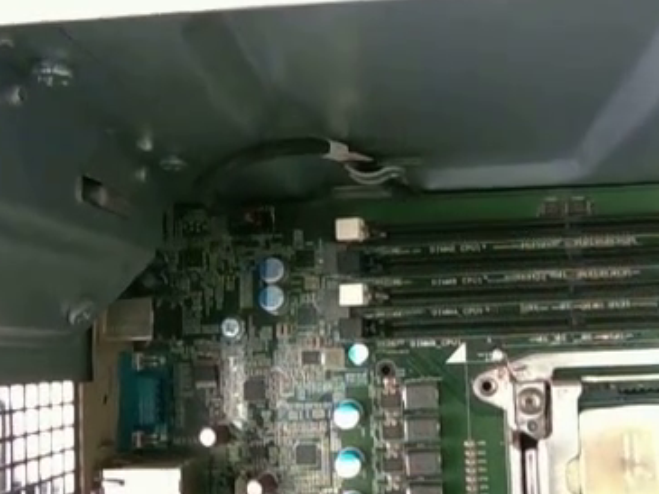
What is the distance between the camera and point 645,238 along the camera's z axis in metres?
0.220

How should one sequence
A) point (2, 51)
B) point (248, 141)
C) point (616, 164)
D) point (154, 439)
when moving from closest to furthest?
point (2, 51) < point (248, 141) < point (616, 164) < point (154, 439)

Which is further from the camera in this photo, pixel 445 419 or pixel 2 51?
pixel 445 419

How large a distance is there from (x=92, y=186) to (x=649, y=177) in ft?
0.535

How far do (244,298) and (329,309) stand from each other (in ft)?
0.092

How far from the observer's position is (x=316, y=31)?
0.128 metres

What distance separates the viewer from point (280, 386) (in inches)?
9.09

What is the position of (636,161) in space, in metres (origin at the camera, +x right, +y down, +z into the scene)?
(0.089, -0.025, 0.203)

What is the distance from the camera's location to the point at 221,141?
0.181 meters

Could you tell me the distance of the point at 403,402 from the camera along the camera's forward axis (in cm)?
22.0

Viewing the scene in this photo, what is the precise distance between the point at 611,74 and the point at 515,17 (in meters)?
0.035

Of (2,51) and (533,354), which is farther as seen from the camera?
(533,354)

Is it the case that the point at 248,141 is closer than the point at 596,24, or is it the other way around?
the point at 596,24

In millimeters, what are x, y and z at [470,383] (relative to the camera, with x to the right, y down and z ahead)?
(45, 43, 223)

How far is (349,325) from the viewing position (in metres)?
0.212

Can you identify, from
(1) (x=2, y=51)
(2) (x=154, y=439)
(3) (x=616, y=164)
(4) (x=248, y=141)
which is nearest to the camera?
(1) (x=2, y=51)

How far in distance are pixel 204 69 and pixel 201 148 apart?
0.146 ft

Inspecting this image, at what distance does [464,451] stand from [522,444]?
0.018 metres

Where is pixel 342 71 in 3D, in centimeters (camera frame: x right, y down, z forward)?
(0.3, -3.5, 14.6)

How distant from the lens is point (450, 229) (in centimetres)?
23.0

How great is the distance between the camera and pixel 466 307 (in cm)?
22.6

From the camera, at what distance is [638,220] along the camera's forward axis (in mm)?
222

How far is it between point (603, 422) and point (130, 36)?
0.167 metres
